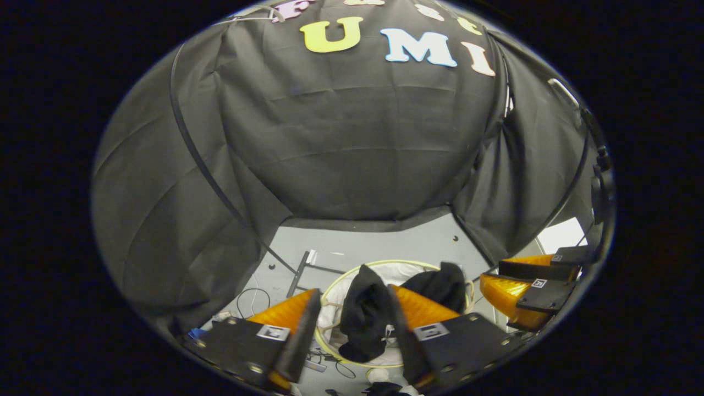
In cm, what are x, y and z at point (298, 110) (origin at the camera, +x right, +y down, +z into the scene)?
(-22.3, -44.2, 64.3)

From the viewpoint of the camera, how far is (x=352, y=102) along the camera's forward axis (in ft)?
2.010

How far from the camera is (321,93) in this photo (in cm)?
58.5

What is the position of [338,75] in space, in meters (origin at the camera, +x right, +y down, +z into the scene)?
(-0.045, -0.557, 0.521)

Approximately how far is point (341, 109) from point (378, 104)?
154 mm

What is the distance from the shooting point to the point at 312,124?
702mm

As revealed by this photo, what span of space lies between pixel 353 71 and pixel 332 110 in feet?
0.709

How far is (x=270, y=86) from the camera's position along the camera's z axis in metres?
0.539

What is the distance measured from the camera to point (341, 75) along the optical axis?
20.46 inches

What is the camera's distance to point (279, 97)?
58.7cm

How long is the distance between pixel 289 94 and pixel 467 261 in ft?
4.848

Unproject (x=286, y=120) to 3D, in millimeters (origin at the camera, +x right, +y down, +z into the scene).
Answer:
(-284, -411, 679)

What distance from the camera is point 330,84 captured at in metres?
0.555

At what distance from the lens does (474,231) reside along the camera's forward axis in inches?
39.70

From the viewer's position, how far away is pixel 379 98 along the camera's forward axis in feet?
1.929
